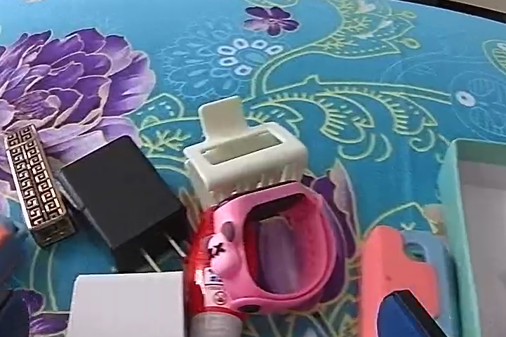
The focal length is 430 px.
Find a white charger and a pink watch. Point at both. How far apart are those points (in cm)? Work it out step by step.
White charger: pixel (125, 334), depth ≈ 14.0 cm
Pink watch: pixel (274, 248), depth ≈ 19.2 cm
Difference in the image plane ≈ 6.3 cm
Depth difference = 19.2 - 14.0 = 5.2 cm
Total distance = √(difference in the image plane² + depth difference²) = √(6.3² + 5.2²) = 8.2 cm
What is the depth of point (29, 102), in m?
0.276
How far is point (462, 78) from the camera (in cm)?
26.2
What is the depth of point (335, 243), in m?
0.191
